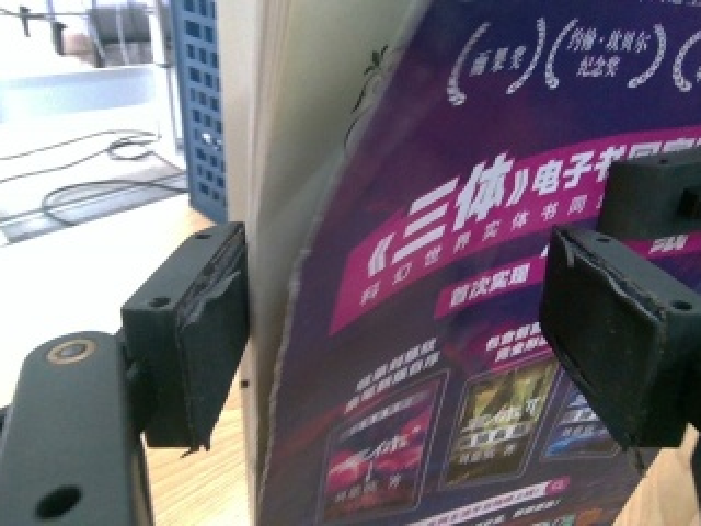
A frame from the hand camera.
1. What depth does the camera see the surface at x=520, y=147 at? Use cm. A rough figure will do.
approximately 12 cm
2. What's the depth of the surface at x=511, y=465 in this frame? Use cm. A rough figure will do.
approximately 18 cm
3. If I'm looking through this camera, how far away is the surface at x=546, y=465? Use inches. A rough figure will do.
approximately 7 in
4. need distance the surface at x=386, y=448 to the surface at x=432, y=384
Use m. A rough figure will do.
approximately 0.03 m
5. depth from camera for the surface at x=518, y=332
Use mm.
approximately 146 mm
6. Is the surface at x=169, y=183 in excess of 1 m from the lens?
yep
